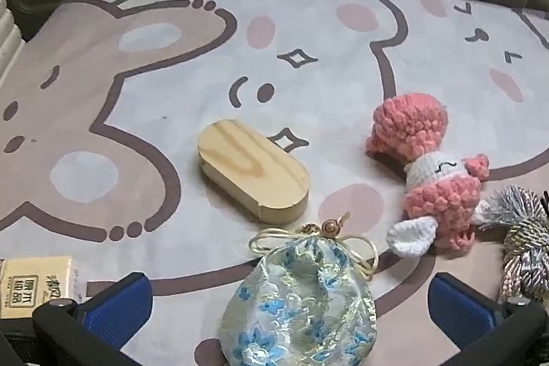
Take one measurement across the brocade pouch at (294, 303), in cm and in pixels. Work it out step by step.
True size ≈ 8.6 cm
Endpoints: (228, 303), (375, 305)
Size in pixels = √((375 − 228)² + (305 − 303)²) = 147 px
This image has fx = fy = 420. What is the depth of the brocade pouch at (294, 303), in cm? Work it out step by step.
Depth = focal length × true size / size in pixels = 420 × 8.6 / 147 = 24.6 cm
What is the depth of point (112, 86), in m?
0.360
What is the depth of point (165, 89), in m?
0.358
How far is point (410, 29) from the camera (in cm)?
41.9
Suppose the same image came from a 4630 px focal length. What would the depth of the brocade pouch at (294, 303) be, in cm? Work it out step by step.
Depth = focal length × true size / size in pixels = 4630 × 8.6 / 147 = 270.9 cm
